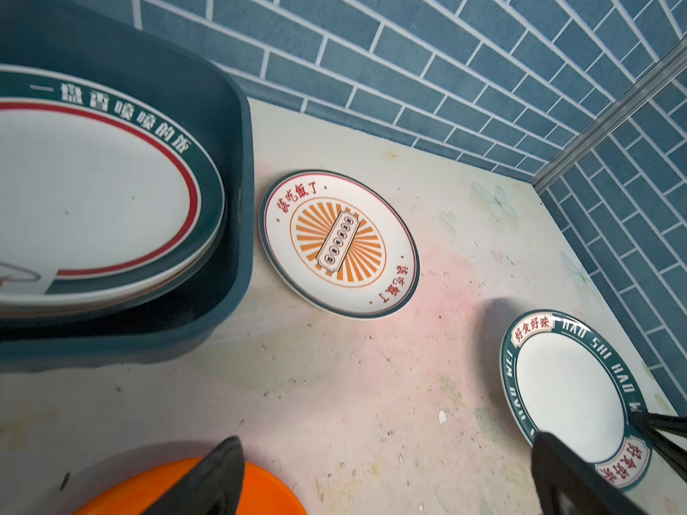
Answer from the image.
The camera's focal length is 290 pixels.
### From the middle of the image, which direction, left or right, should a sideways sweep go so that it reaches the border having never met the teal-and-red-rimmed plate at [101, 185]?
Right

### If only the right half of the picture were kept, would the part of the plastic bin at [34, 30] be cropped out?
Yes

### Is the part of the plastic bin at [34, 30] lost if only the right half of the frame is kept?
Yes

